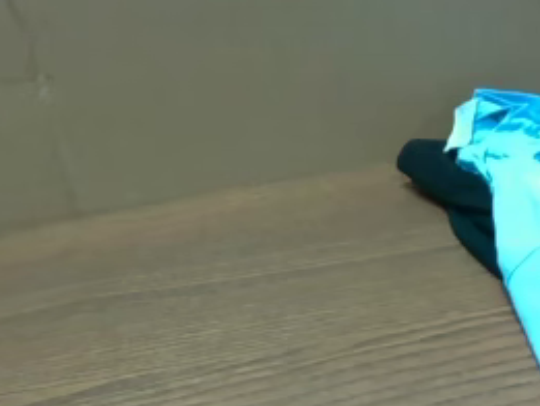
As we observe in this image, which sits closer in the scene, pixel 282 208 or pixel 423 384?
pixel 423 384

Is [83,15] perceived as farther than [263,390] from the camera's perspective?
Yes

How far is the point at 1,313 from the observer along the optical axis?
492 millimetres

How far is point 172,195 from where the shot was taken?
2.086 feet

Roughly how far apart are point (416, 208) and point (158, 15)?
0.266 meters

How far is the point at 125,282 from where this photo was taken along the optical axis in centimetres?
50.9

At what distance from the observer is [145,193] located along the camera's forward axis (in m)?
0.632

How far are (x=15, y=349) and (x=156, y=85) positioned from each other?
0.840 feet

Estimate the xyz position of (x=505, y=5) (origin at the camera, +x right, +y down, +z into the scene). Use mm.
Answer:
(202, -171, 599)

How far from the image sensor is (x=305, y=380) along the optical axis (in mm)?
383

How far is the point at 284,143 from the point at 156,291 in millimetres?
205

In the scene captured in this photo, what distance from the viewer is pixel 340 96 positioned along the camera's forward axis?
614 mm

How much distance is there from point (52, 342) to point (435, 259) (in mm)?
271

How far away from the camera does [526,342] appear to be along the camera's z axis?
0.387 m

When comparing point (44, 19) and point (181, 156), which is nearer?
point (44, 19)

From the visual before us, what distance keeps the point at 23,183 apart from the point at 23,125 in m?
0.058

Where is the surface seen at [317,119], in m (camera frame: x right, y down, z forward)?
(0.042, -0.076, 0.621)

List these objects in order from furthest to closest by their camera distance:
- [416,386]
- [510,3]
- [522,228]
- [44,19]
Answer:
[510,3], [44,19], [522,228], [416,386]

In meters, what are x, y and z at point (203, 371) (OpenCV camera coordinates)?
(-0.041, 0.101, 0.400)

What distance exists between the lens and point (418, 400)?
35.7 cm

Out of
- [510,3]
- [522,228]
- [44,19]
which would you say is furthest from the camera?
[510,3]

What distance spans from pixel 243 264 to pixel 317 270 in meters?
0.060

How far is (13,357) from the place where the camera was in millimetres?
440
